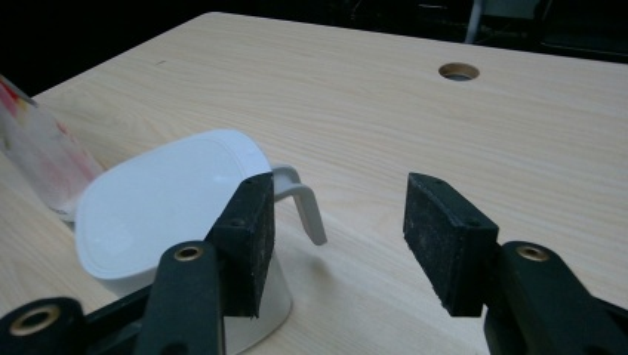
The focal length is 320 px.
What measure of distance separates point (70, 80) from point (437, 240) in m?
0.62

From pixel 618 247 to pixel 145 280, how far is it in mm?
297

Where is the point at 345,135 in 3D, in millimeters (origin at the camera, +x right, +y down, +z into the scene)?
(35, -46, 341)

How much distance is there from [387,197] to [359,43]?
31.1cm

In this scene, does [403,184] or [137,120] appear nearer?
[403,184]

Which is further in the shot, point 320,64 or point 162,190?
point 320,64

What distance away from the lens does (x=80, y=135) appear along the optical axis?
39.4 cm

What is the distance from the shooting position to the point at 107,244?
14.1cm

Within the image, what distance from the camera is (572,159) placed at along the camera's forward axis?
0.937 feet

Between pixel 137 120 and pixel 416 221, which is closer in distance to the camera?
pixel 416 221

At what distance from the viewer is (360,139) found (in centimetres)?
33.3

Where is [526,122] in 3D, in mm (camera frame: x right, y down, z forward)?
(219, -58, 327)

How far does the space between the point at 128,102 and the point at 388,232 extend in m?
0.39

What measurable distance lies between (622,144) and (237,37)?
53.6 cm

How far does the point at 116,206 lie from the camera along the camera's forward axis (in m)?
0.15

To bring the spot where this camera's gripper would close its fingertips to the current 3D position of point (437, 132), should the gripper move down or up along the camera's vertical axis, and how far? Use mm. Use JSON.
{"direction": "up", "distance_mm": 55}

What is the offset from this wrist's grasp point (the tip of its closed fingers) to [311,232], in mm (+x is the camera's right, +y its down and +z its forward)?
(-10, 28, 101)

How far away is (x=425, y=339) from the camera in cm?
19.5

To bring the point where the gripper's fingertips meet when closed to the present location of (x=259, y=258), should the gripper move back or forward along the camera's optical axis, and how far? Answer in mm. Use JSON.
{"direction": "back", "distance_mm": 33}

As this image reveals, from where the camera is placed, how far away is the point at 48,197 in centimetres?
20.7

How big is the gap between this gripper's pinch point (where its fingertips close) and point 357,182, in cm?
18.2

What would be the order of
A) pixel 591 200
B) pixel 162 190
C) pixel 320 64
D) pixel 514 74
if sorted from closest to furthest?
pixel 162 190 < pixel 591 200 < pixel 514 74 < pixel 320 64

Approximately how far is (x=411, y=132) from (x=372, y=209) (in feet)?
0.36

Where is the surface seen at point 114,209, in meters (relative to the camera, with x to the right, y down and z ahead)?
(-0.095, 0.015, 0.154)

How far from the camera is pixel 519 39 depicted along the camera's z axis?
1597 mm

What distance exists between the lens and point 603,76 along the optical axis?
370mm

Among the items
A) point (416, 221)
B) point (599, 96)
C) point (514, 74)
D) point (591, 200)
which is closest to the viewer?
point (416, 221)
